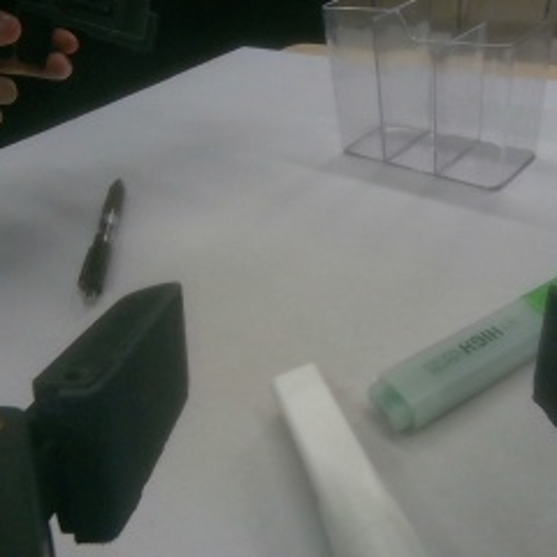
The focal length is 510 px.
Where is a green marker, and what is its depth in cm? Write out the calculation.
Location: (439, 377)
Edges: (485, 319), (514, 370)
Size in pixels = √((514 - 485)² + (370 - 319)²) = 59 px
Physical size ≈ 2.3 cm
Depth = focal length × physical size / size in pixels = 510 × 2.3 / 59 = 19.9 cm
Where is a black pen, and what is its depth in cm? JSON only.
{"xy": [98, 254], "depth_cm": 30.8}
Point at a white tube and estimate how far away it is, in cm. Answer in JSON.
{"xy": [365, 523], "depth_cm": 14.2}
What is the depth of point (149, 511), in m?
0.180
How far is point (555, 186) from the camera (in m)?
0.305
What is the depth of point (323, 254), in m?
0.285
